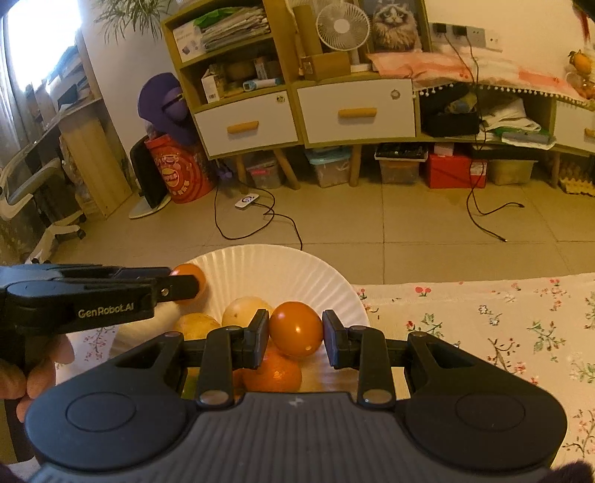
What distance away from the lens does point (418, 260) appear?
2.194 ft

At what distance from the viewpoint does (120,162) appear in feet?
5.004

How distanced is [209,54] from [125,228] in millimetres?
936

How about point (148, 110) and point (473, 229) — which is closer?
point (473, 229)

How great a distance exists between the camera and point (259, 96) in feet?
2.601

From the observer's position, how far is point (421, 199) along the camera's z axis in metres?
0.849

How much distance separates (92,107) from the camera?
115.5 centimetres

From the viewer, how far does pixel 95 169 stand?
128.3cm

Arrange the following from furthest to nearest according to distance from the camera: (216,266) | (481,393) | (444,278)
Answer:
1. (444,278)
2. (216,266)
3. (481,393)

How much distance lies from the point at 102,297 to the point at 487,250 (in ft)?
2.640

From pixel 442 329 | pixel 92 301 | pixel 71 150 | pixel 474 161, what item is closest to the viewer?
pixel 92 301

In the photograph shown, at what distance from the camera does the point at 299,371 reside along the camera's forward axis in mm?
157

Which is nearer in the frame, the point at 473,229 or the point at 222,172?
the point at 473,229

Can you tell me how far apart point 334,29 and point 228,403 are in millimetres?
1011

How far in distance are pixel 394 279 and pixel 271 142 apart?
61.2 cm

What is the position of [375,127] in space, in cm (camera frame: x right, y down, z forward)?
(25.5, -39.7, 79.1)

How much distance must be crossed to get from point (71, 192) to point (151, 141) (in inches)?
37.61

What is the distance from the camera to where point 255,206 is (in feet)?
3.353

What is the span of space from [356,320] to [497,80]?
89.8cm

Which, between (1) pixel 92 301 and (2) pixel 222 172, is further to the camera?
(2) pixel 222 172

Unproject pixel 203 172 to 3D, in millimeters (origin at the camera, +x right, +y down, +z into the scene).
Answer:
(-418, -369, 1185)

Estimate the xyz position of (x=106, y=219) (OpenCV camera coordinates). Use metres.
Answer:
(-1.142, -0.200, 1.388)

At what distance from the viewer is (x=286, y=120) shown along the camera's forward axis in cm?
83.7
